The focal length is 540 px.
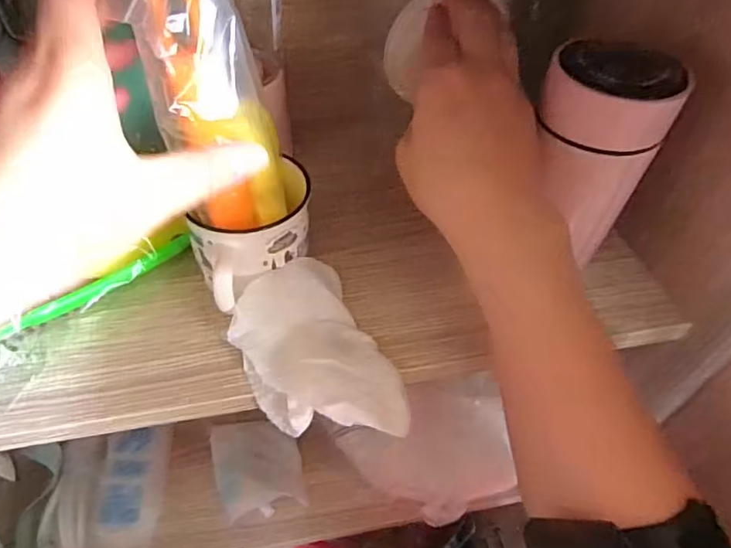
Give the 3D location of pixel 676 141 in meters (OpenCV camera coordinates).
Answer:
(0.174, -0.075, 0.329)

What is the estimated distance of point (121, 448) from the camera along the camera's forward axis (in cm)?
47.7

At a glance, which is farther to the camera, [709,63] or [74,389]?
[709,63]

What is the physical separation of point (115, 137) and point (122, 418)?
0.521ft

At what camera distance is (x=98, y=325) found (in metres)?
0.300

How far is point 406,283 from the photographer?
1.120 ft

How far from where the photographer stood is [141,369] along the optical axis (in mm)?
284

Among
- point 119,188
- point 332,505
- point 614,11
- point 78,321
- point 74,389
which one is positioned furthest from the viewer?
point 332,505

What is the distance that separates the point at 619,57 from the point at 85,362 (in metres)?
0.314

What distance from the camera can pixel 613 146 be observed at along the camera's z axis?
28.0 cm

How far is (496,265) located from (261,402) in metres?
0.136

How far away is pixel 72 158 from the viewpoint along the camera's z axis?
166 millimetres

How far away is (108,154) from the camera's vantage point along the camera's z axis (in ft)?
0.570

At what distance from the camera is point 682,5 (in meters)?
0.312

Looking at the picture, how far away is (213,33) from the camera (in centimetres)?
21.7

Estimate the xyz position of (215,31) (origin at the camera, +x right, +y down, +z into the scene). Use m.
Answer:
(-0.062, -0.099, 0.218)

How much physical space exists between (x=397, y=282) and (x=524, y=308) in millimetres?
109

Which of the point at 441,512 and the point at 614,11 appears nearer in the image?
the point at 614,11

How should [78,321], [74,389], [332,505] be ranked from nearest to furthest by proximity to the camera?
[74,389] < [78,321] < [332,505]

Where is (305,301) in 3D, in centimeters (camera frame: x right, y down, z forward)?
(-3.5, 1.6, 30.4)

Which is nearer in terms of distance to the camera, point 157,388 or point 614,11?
point 157,388

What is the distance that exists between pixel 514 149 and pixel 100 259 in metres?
0.180

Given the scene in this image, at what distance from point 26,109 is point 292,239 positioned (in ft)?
0.509
